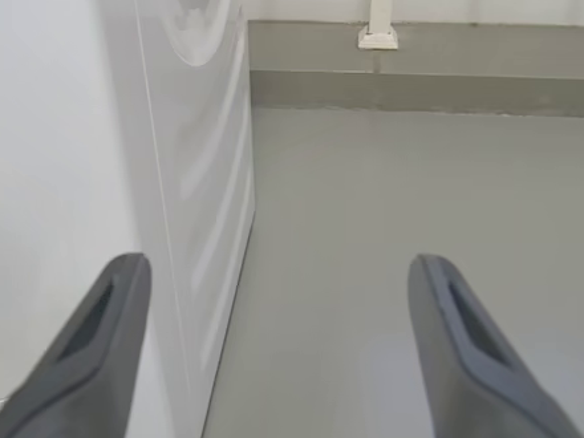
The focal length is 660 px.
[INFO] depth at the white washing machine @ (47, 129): 13 in.
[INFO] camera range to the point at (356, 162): 39 in.
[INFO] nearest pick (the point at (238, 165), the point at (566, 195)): The point at (238, 165).
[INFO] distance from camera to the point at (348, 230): 34 in.
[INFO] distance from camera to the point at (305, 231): 34 in.
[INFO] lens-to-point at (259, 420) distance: 25 in.
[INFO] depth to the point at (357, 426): 24 in.
